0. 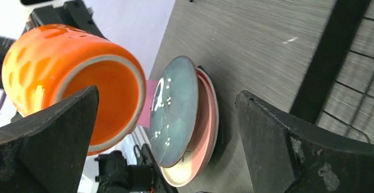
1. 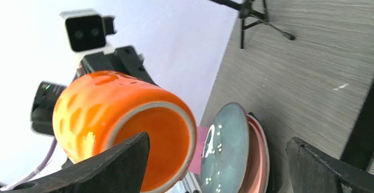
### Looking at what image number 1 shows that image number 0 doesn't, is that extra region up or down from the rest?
up

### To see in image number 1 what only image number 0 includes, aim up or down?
down

